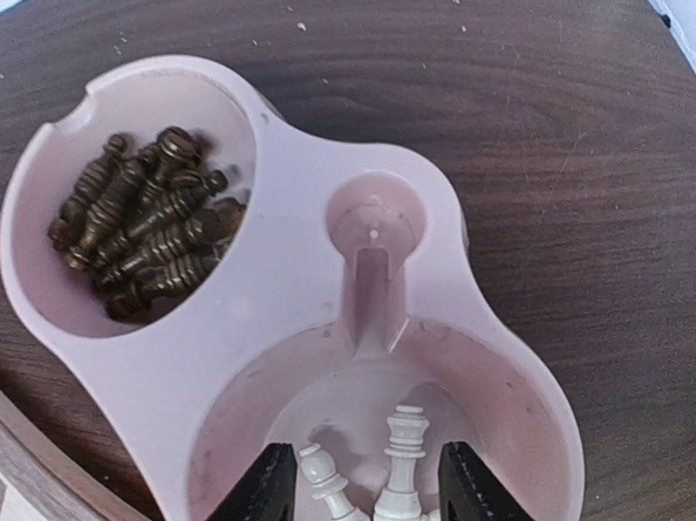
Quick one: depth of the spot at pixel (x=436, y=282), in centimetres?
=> About 12.4 cm.
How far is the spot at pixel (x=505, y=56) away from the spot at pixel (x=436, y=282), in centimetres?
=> About 18.1 cm.
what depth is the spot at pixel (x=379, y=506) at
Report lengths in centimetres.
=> About 13.0 cm.
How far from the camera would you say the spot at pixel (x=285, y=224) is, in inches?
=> About 5.1 in.
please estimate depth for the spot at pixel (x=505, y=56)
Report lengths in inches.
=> About 8.6 in.
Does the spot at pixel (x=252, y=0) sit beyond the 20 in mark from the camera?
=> No.
